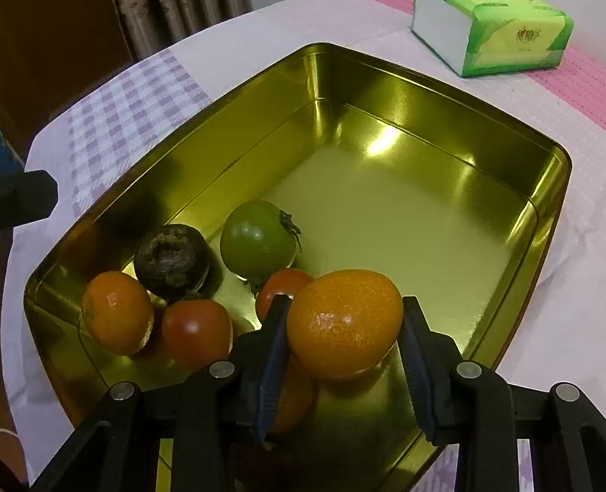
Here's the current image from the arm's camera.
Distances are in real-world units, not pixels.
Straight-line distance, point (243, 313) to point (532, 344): 14.2cm.
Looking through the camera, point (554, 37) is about 20.2cm away.
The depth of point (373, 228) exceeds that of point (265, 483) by 5.4cm.
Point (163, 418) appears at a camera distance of 6.9cm.
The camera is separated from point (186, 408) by 6.7cm.
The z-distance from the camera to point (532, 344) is 13.2cm.
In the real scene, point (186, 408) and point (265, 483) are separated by 8.7cm, point to point.
